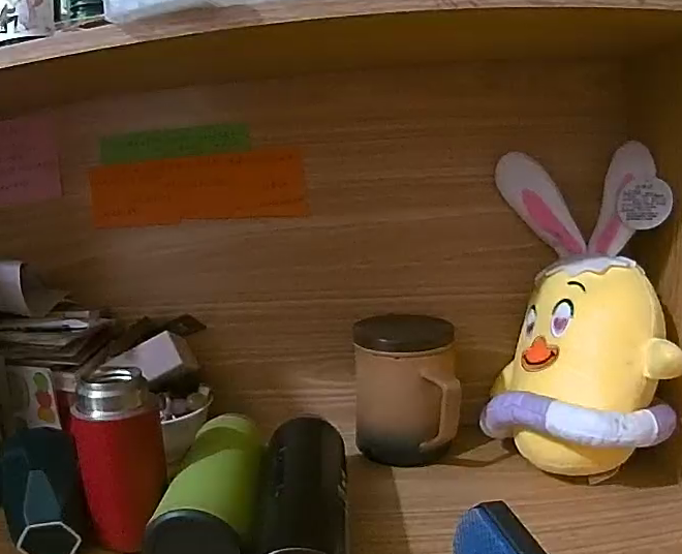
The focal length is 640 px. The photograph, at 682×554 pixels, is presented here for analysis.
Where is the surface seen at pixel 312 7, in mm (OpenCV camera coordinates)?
(-10, -157, 352)

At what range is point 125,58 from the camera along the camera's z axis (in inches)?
15.81

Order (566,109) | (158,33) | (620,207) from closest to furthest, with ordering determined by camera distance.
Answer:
(158,33), (620,207), (566,109)

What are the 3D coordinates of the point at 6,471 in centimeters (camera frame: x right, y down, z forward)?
(-24.0, 14.2, 40.2)

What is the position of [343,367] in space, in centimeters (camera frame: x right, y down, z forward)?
(0.3, 8.7, 61.8)

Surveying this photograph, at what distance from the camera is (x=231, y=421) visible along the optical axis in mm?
501

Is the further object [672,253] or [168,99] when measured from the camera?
[168,99]

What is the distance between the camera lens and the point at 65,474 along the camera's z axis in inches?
16.00

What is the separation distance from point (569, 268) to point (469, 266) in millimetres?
115

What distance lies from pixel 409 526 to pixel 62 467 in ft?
0.85

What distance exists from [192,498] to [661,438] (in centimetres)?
35.1

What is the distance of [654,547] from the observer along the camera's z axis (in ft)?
1.28

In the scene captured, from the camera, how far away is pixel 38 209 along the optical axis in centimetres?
59.2

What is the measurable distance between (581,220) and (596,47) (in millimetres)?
170

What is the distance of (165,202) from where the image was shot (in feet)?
1.94

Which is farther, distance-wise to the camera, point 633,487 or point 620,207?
point 620,207

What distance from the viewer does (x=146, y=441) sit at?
39.9 cm

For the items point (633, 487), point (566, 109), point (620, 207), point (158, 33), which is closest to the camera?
point (158, 33)

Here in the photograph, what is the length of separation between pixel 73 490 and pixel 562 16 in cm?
46.3

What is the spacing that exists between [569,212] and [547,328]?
0.14 meters

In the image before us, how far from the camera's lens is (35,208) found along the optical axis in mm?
591

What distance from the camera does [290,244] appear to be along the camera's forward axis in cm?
59.8

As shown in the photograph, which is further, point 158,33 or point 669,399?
point 669,399
